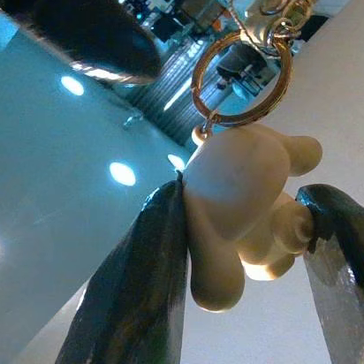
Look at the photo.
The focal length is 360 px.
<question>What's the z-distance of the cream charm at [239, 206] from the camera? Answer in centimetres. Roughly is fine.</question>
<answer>About 8 centimetres from the camera.</answer>
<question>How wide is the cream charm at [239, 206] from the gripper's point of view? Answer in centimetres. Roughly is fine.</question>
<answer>About 3 centimetres, judging by the image.</answer>
